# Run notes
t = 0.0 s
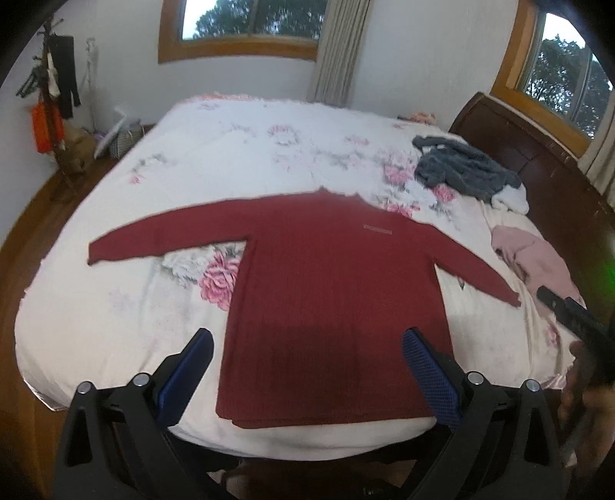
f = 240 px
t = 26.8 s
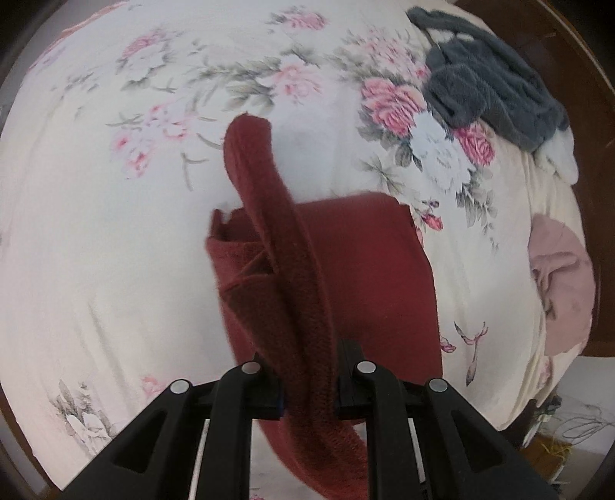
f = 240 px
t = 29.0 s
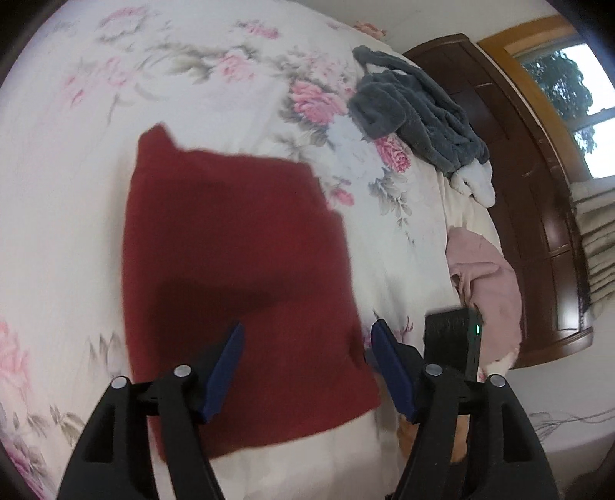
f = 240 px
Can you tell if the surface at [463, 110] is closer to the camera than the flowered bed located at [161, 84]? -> no
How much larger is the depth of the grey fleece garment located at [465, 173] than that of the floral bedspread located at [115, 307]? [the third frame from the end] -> 505 millimetres
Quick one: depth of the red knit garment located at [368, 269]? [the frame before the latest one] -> 301 millimetres
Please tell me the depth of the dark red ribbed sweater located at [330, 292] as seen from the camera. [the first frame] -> 483 millimetres
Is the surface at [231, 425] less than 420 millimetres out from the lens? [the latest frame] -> yes
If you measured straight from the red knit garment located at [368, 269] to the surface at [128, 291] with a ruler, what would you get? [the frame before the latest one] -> 332 millimetres
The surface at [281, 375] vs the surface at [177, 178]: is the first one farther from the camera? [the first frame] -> no
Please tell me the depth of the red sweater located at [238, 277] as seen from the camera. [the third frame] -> 219 millimetres
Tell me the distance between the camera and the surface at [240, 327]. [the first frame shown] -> 398 millimetres
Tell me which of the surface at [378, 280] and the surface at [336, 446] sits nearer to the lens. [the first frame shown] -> the surface at [336, 446]
